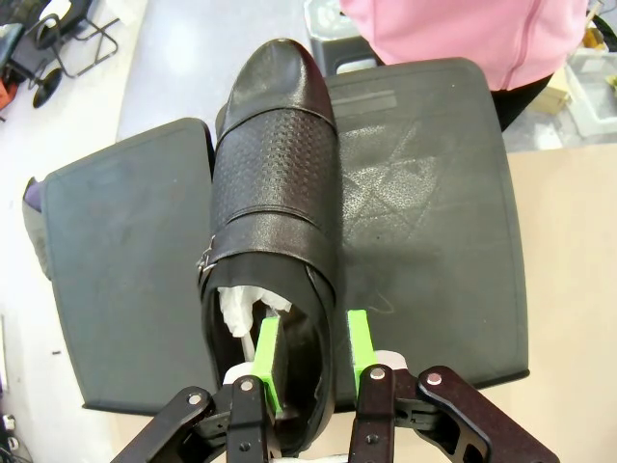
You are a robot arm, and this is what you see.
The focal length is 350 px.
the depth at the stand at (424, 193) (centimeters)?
approximately 24 cm

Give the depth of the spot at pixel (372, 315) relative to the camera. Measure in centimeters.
approximately 25 cm

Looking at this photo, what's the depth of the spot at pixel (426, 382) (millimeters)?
approximately 94 mm

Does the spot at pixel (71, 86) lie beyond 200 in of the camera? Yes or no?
no

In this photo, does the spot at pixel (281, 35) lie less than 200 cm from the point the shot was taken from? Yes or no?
yes

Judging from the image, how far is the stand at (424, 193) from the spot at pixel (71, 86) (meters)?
approximately 2.58 m

